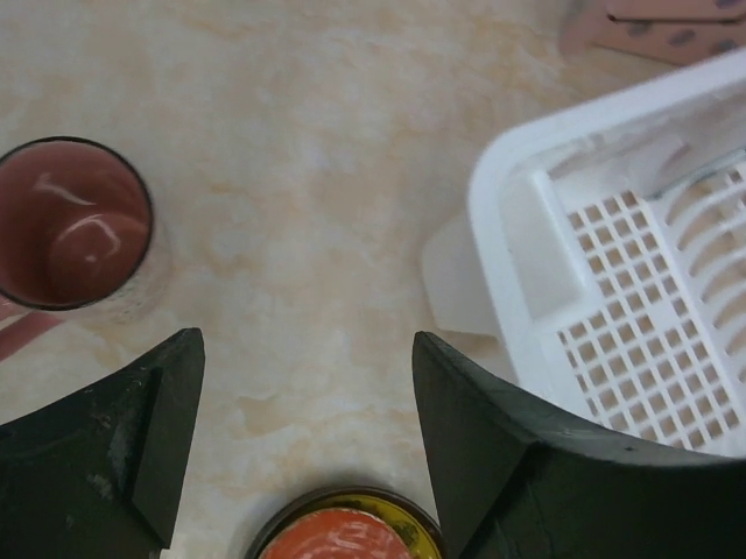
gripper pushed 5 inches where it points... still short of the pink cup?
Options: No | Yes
Yes
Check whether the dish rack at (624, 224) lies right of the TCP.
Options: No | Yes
Yes
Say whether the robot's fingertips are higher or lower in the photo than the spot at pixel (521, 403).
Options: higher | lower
higher
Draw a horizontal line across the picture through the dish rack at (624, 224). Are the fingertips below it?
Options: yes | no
yes
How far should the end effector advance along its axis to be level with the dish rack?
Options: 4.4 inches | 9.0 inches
9.0 inches
